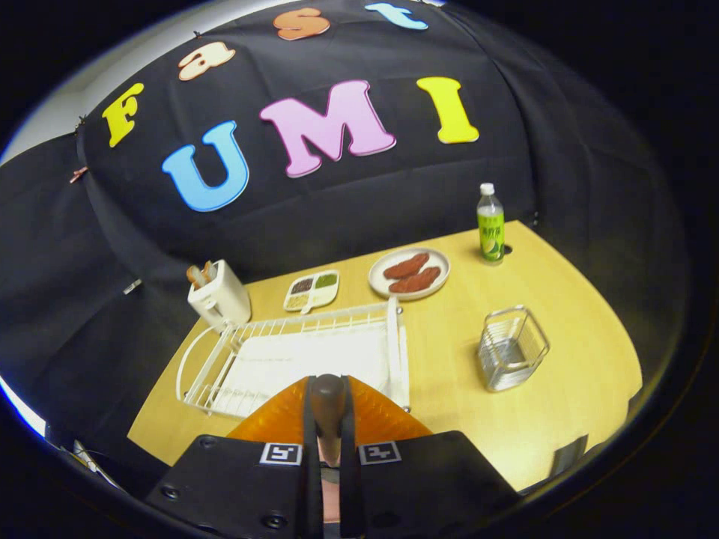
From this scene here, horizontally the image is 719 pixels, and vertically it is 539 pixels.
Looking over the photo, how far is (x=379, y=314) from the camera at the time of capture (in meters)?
0.501

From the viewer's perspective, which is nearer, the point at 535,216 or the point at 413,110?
the point at 413,110

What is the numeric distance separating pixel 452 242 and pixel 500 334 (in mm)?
399

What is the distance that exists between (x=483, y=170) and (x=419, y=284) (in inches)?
22.11

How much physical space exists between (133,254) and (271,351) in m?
0.837

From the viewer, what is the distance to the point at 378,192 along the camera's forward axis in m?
0.737

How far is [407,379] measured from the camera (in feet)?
1.138

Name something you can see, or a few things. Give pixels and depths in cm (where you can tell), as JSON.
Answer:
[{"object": "small divided dish", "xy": [311, 290], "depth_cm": 65.9}, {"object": "orange ribbed plate", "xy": [381, 418]}, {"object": "white toaster", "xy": [219, 296], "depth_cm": 55.2}, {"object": "wire basket", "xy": [512, 348]}, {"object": "green-labelled bottle", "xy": [490, 224], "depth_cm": 47.8}, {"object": "wooden table", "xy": [565, 404]}]

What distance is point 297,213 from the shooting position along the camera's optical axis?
0.753 metres

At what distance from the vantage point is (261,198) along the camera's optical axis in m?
0.713

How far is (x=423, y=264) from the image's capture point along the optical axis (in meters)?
0.614

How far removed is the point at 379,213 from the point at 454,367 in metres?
0.586

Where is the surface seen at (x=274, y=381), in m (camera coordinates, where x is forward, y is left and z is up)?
(0.411, 0.161, -0.251)

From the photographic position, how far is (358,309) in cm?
45.0

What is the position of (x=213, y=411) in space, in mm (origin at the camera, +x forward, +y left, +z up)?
(353, 291, -335)

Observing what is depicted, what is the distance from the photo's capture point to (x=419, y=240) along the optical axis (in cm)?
83.4

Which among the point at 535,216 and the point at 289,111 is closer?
the point at 289,111

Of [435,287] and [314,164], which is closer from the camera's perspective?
[435,287]
